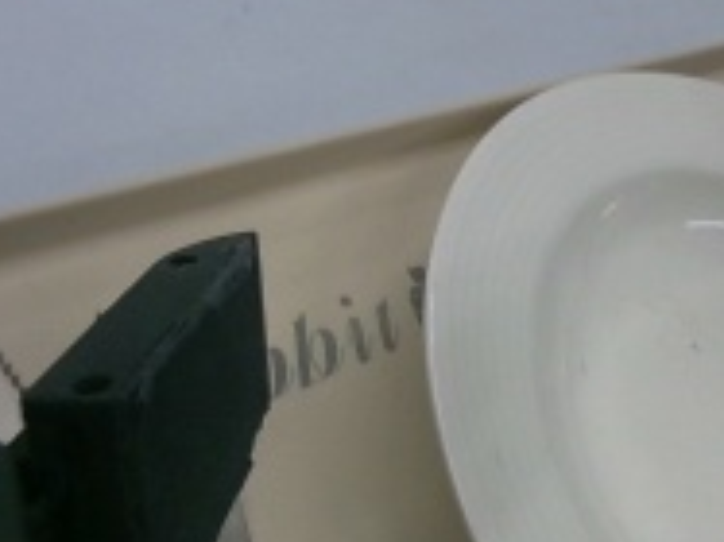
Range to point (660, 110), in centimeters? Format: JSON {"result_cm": 23.9}
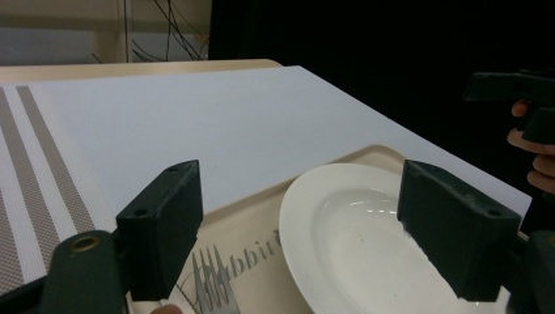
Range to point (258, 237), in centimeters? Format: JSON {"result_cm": 24.7}
